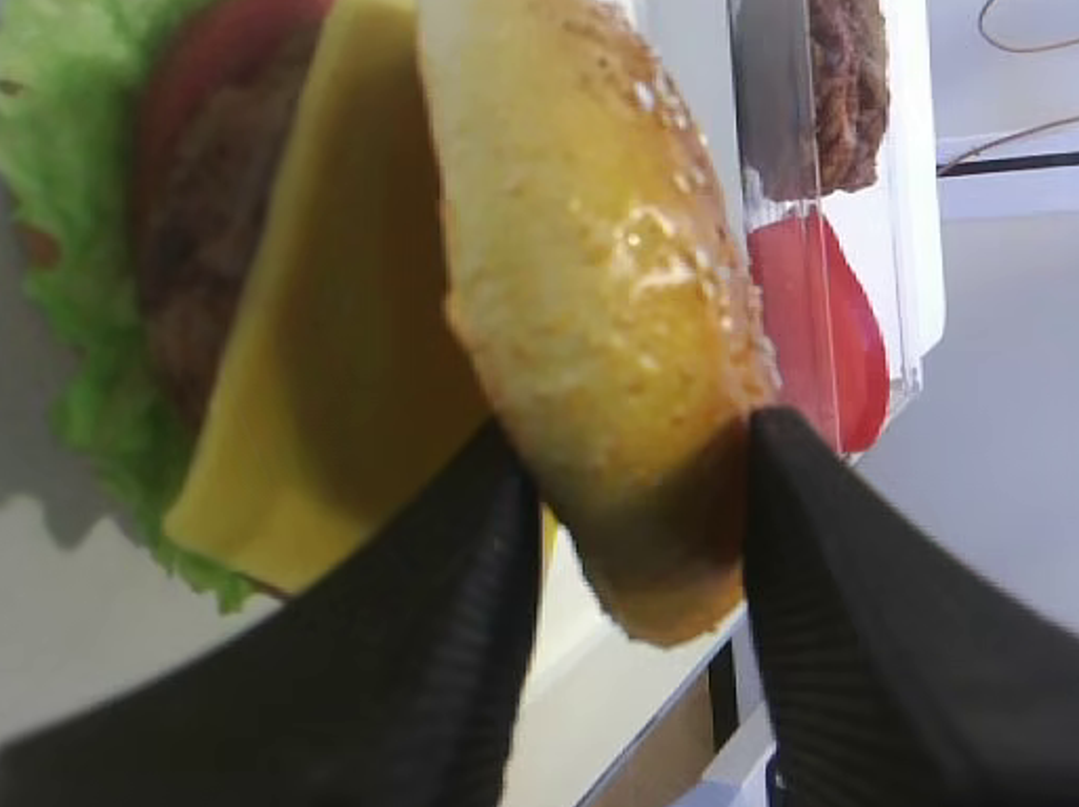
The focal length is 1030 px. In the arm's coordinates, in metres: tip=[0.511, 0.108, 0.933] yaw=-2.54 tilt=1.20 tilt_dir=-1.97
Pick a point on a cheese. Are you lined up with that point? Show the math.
Cheese: pixel (322, 377)
Spot straight below the gripper: (640, 522)
Offset right in the picture ≈ -0.018 m
Offset up in the picture ≈ 0.017 m
Picture right, in the arm's axes = (cos(yaw), sin(yaw)) = (cos(-2.54), sin(-2.54)) = (-0.824, -0.566)
Picture up, in the arm's axes = (-sin(yaw), cos(yaw)) = (0.566, -0.824)
Move = offset right · picture right + offset up · picture up = -0.018 · (-0.824, -0.566) + 0.017 · (0.566, -0.824) = (0.024, -0.004) m
New position = tip + move = (0.511, 0.108) + (0.024, -0.004) = (0.535, 0.104) m
Length of the move = √(0.024² + (-0.004)²) = 0.024 m
Lined up (within 0.02 m)? 0.024 ≥ 0.02, so no
